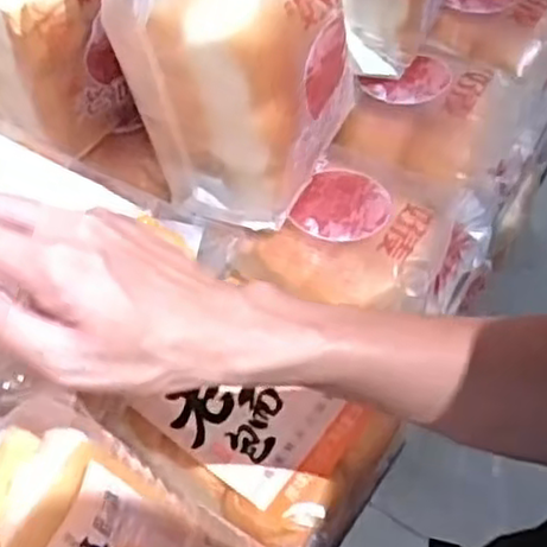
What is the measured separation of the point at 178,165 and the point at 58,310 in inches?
9.03

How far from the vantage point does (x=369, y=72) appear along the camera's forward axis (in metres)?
0.657

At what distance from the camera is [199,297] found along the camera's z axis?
391mm

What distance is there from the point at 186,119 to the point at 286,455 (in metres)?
0.227

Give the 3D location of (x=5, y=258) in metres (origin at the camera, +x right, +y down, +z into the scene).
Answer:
(-0.116, -0.007, 0.358)

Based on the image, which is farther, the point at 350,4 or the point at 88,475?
the point at 350,4

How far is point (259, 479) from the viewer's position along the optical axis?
0.530 meters

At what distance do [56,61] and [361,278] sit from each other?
25.2cm

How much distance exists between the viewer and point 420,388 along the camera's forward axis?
411 mm

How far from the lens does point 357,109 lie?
66.0 centimetres

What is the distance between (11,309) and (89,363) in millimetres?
41

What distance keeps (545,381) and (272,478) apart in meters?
0.191

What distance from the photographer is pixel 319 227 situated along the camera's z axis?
23.50 inches

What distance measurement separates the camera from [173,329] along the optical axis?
0.376 m

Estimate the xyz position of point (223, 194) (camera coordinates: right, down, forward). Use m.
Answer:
(-0.035, -0.056, 0.580)

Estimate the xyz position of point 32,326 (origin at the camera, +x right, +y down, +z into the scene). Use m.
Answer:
(-0.104, 0.023, 0.359)

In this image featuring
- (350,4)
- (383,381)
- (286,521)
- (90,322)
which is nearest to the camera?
(90,322)

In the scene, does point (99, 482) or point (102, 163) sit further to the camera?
point (102, 163)

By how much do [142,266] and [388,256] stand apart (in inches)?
9.51

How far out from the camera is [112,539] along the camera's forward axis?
0.349 metres

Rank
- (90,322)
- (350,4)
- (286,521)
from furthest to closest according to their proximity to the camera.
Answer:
(350,4), (286,521), (90,322)

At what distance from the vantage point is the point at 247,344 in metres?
0.386

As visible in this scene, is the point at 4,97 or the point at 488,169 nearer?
the point at 4,97
